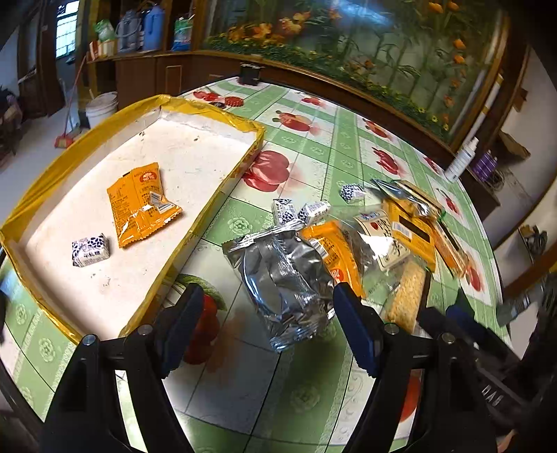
measured depth of the orange packet at pixel (139,204) = 16.5 cm
point (269,145) distance to camera = 29.6 cm
the silver foil bag at pixel (285,279) camera range = 14.3 cm
distance between the small patterned candy at pixel (89,249) and the orange packet at pixel (139,204) = 6.1 cm
line length point (179,344) to the silver foil bag at pixel (285,279) = 8.5 cm
point (213,61) to point (140,119) dist = 114.8 cm
